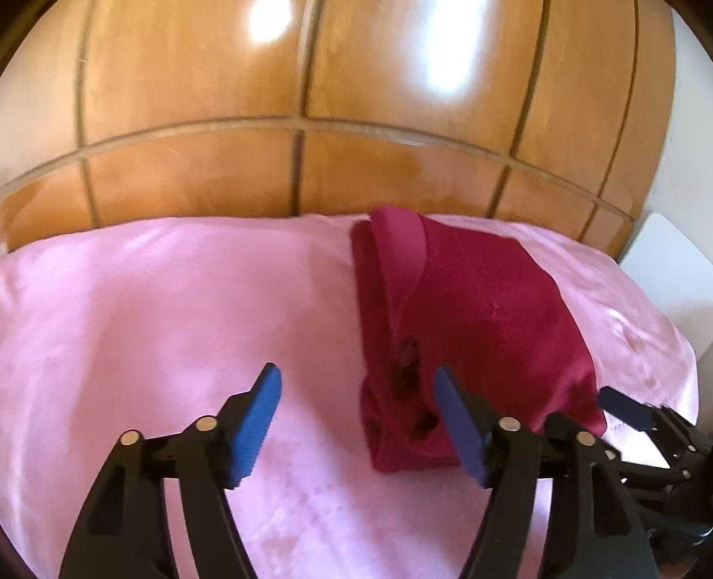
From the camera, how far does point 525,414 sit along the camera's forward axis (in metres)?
0.131

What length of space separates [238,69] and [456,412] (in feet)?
1.422

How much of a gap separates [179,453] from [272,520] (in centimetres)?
10.0

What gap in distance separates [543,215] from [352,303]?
0.544 metres

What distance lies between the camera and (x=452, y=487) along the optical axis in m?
0.138

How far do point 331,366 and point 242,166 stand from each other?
32.8 cm

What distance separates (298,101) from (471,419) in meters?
0.407

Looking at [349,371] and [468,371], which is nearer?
[468,371]

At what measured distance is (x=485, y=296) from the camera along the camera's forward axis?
0.635ft

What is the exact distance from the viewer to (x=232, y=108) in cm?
30.5

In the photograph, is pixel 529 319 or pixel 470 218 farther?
pixel 470 218

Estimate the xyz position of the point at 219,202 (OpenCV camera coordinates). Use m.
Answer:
(-0.216, -0.138, 0.392)

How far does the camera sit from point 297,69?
0.289m

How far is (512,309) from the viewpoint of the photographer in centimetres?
19.1

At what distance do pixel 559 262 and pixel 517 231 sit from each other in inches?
4.06

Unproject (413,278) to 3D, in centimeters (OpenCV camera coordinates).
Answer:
(4.0, -0.8, 19.6)

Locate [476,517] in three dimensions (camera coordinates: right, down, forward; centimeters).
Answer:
(7.5, 14.2, 12.0)

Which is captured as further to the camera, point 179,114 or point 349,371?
point 179,114

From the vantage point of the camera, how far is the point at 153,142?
0.970 ft

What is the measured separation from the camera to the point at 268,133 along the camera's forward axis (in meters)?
0.344

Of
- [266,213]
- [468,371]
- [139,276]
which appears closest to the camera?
[468,371]

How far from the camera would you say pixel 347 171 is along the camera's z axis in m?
0.408

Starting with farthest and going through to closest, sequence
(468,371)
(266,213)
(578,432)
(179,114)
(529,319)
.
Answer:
(266,213), (179,114), (529,319), (468,371), (578,432)
